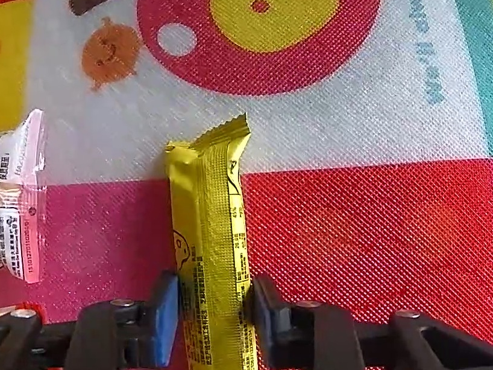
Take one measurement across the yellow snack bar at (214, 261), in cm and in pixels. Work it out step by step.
Real size ≈ 2.3 cm
Edges: (176, 263), (248, 261)
Size in pixels = sqrt((248 - 176)^2 + (263 - 261)^2) = 72 px
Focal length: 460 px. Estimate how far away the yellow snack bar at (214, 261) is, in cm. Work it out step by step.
Depth = focal length * real size / size in pixels = 460 * 2.3 / 72 = 14.7 cm
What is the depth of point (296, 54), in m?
0.179
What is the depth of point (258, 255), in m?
0.170
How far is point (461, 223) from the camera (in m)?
0.160
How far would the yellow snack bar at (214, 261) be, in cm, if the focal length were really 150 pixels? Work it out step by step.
Depth = focal length * real size / size in pixels = 150 * 2.3 / 72 = 4.8 cm
